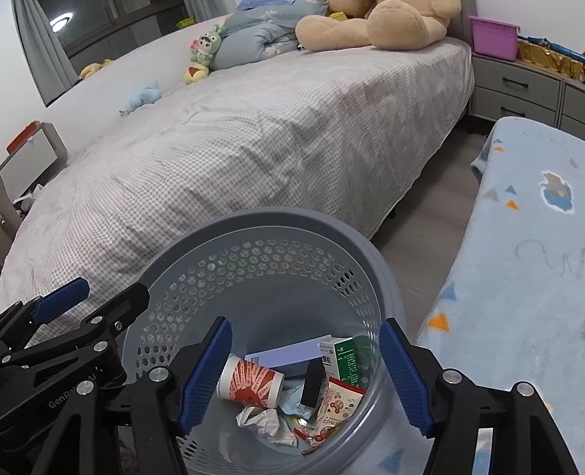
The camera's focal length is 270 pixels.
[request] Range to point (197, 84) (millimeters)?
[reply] around 1090 millimeters
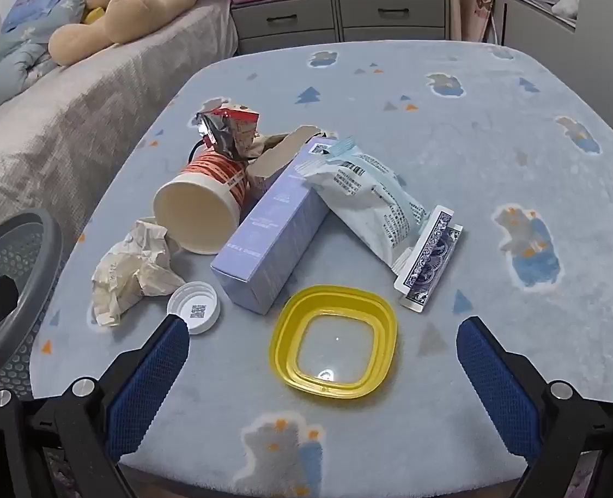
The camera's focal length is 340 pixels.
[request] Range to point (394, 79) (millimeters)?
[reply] around 434 millimeters
